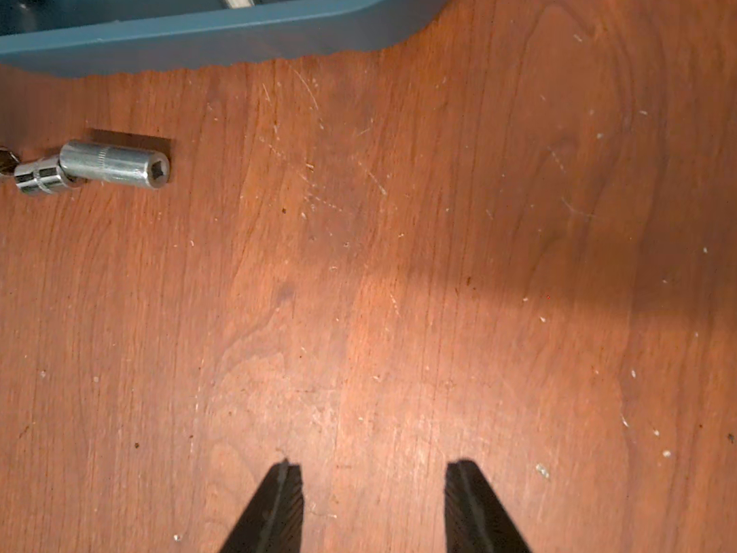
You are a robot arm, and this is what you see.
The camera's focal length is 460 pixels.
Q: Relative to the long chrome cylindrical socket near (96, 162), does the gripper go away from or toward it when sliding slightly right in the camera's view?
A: away from
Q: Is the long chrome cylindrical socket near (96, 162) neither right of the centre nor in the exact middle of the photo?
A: yes
